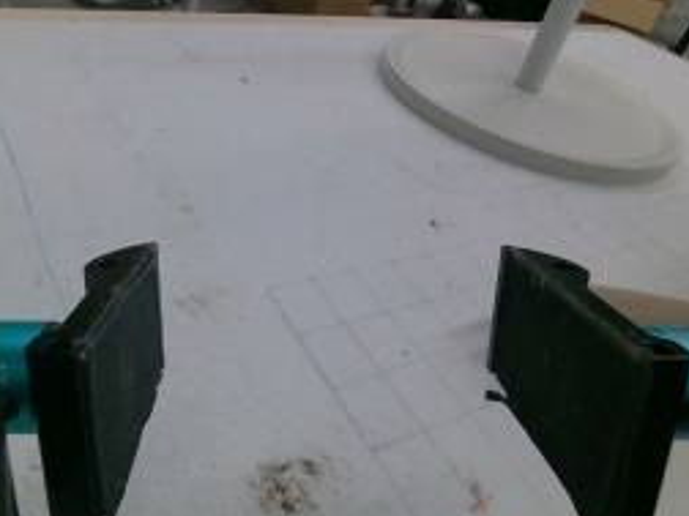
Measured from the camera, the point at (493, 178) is 13.3 in away.
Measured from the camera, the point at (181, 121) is 11.9 in away.
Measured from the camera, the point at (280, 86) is 14.4 in away.
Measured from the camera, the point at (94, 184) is 9.5 in away.
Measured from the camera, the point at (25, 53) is 12.5 in away.
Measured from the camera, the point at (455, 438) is 7.5 in away.
